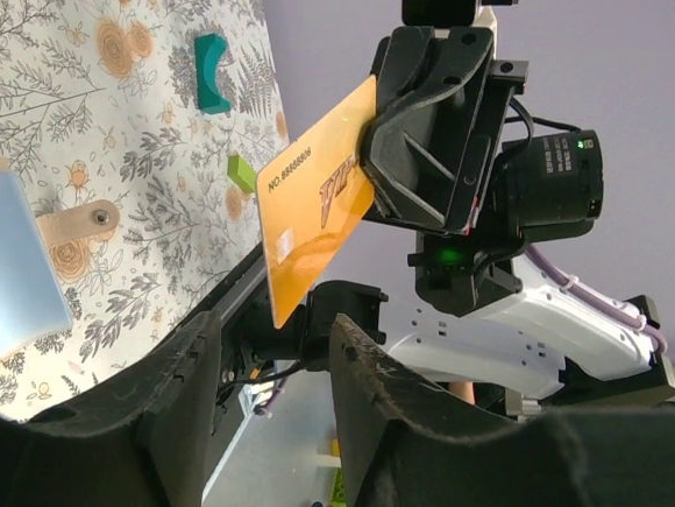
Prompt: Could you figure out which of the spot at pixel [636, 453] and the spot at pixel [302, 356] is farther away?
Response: The spot at pixel [302, 356]

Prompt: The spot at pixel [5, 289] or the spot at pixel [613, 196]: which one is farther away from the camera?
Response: The spot at pixel [613, 196]

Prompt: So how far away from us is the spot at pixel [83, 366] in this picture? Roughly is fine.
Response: 32 centimeters

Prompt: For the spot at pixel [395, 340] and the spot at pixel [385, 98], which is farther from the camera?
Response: The spot at pixel [395, 340]

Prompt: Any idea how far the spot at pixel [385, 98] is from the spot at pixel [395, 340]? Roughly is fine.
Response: 32 centimeters

